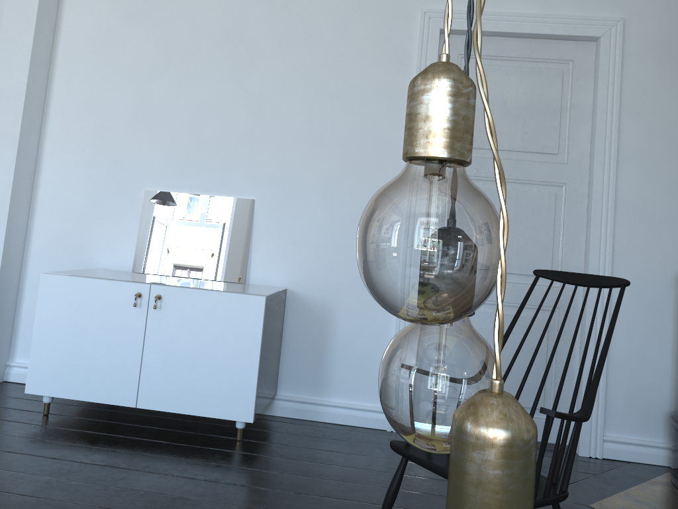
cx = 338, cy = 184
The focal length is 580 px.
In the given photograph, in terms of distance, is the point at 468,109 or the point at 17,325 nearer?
the point at 468,109

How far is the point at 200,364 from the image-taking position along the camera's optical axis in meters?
2.90

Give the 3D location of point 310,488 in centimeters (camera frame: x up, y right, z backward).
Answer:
(-127, -12, -245)

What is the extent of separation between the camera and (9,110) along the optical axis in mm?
3543

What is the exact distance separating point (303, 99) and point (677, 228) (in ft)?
7.42

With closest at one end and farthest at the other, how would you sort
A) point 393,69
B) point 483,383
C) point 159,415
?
1. point 483,383
2. point 159,415
3. point 393,69

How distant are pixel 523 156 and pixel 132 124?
2.41 meters

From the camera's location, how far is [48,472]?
2.37 m

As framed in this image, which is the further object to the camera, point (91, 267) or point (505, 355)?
point (91, 267)

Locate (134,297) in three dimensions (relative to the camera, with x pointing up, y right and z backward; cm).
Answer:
(-57, -103, -293)

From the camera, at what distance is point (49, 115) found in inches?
147

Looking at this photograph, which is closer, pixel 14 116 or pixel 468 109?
pixel 468 109

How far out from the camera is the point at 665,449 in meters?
3.14

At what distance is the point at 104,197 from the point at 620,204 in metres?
3.08

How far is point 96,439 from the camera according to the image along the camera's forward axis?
277 cm

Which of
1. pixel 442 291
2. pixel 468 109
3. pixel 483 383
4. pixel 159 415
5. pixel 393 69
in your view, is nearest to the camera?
pixel 442 291

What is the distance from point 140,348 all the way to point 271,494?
1.02m

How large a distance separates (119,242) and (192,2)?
5.15 feet

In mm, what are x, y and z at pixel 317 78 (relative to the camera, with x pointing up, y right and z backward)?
(650, -132, -3566)

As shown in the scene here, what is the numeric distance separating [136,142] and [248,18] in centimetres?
104

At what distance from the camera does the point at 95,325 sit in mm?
2979

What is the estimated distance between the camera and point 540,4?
3467 mm

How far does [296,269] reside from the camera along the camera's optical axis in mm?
3461
